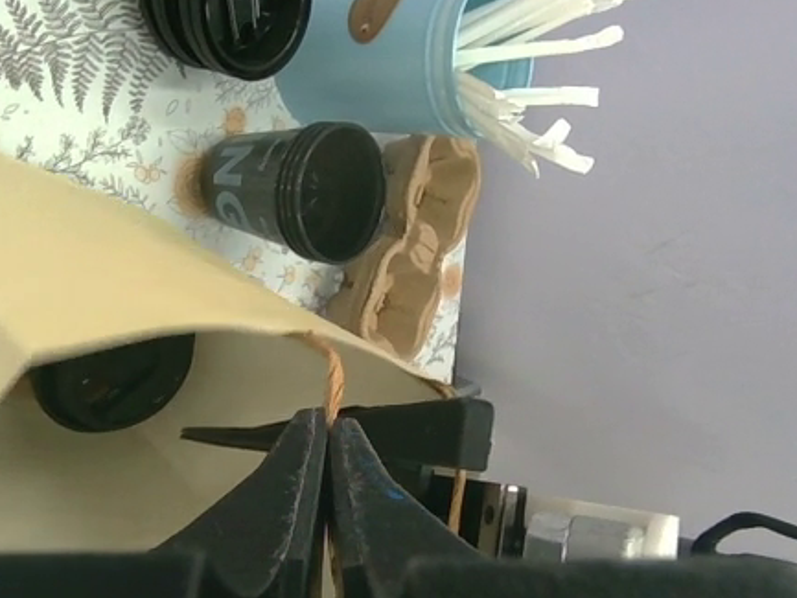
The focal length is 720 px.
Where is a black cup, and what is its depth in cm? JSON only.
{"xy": [251, 184], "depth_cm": 45.8}
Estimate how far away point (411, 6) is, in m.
0.461
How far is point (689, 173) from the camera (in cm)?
68.1
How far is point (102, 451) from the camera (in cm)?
35.7
